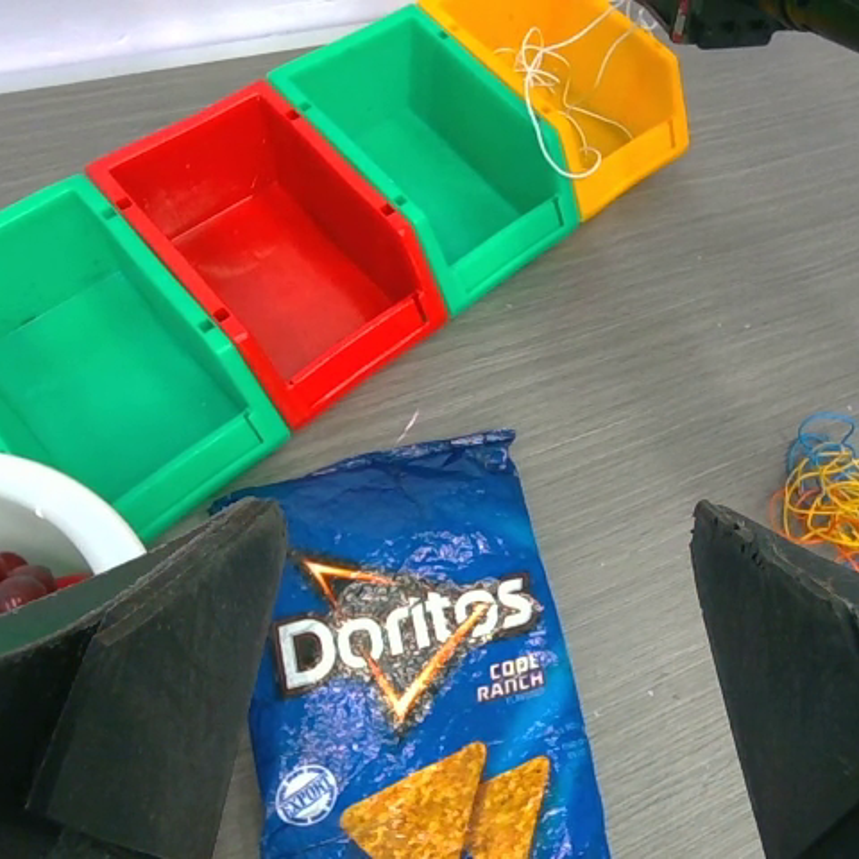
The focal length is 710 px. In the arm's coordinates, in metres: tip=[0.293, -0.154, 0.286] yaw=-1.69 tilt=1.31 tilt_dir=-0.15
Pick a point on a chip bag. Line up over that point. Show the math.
Chip bag: at (414, 654)
Where the gripper would land: (430, 656)
Error right in the image ≈ -0.008 m
Error up in the image ≈ 0.001 m
Image right, in the arm's axes = (cos(yaw), sin(yaw)) = (cos(-1.69), sin(-1.69)) = (-0.119, -0.993)
Image up, in the arm's axes = (-sin(yaw), cos(yaw)) = (0.993, -0.119)
Move = error right × image right + error up × image up = -0.008 × (-0.119, -0.993) + 0.001 × (0.993, -0.119) = (0.002, 0.008) m
Goal = tip + move = (0.293, -0.154) + (0.002, 0.008) = (0.295, -0.146) m
Distance to move = √(0.002² + 0.008²) = 0.008 m
Lined up already (within 0.02 m)? 0.008 < 0.02, so yes
